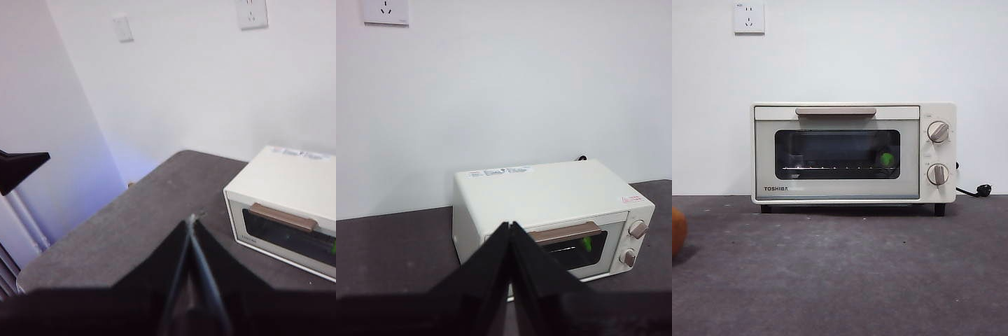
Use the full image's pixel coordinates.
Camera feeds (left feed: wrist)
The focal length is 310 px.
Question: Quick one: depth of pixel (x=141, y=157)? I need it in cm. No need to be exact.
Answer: Pixel (x=141, y=157) sits about 156cm away.

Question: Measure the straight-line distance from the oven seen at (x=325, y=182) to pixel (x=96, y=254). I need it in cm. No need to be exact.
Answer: Approximately 64cm.

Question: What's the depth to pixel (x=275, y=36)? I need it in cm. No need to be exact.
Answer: Pixel (x=275, y=36) sits about 79cm away.

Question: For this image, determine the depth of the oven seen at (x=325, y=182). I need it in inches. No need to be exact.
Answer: It's roughly 25in from the lens.

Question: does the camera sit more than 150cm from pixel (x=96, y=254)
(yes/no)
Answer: no

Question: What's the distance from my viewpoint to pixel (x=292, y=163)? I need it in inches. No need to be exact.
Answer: 28in from the camera.

